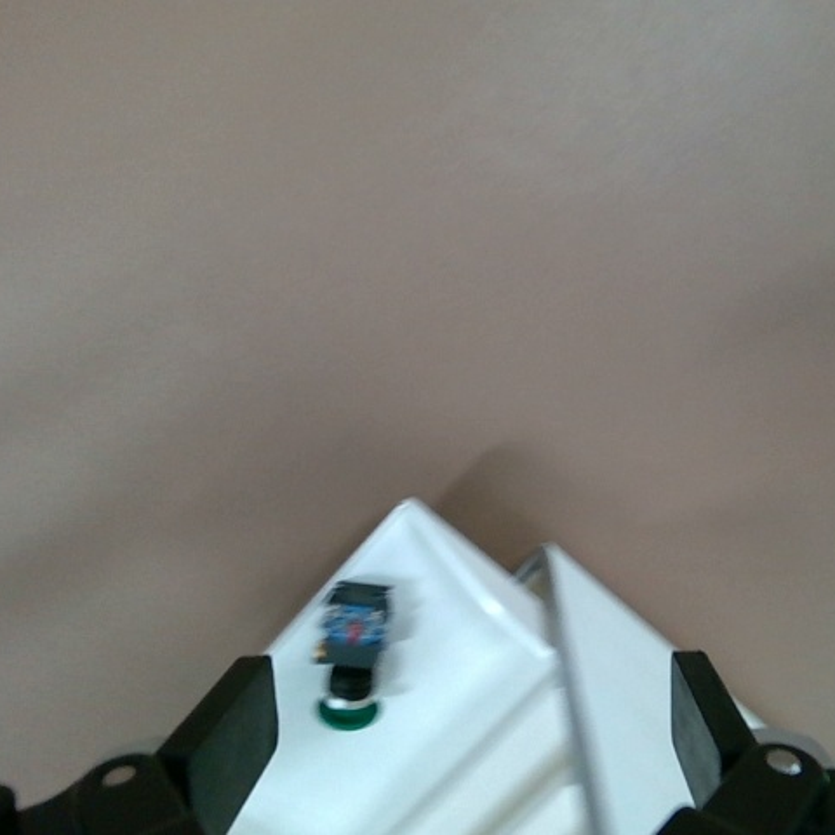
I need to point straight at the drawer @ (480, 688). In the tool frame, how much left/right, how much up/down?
The alignment correction needed for the drawer @ (480, 688) in gripper coordinates is 10 mm to the left and 136 mm down.
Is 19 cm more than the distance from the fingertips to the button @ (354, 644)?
no
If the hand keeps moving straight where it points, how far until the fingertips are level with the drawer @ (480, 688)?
241 mm from the fingertips.
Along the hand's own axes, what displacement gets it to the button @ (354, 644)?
The gripper should go 79 mm to the left, 90 mm down and 203 mm forward.
